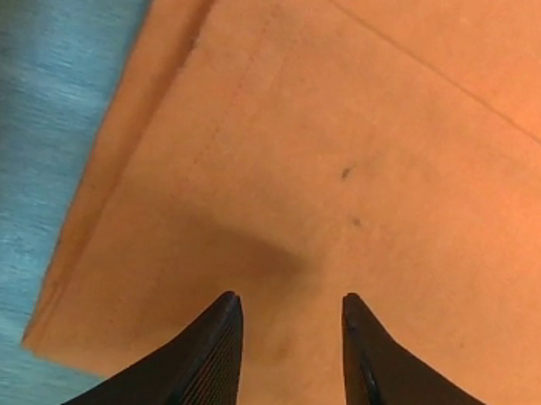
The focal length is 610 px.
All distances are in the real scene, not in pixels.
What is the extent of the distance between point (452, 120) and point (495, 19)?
28mm

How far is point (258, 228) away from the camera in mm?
161

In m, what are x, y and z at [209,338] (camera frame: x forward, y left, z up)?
(0.112, 0.011, -0.025)

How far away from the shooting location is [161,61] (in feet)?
0.48

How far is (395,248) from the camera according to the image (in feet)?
0.55

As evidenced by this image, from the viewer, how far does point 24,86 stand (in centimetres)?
14.5

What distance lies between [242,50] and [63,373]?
9.6 cm

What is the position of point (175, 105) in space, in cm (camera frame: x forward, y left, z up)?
(14.8, 2.2, 2.3)

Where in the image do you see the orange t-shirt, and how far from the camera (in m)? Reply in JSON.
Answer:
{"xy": [465, 131], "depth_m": 0.163}

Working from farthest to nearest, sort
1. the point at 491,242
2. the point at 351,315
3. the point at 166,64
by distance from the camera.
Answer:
the point at 491,242, the point at 166,64, the point at 351,315

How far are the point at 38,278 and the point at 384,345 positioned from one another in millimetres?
94

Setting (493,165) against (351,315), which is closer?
(351,315)

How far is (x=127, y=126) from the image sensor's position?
15.1 centimetres

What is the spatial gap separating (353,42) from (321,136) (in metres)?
0.02

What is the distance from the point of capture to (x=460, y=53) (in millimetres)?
158

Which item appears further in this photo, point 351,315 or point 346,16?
point 346,16

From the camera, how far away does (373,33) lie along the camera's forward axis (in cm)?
15.3

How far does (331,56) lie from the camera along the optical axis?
15.3 cm
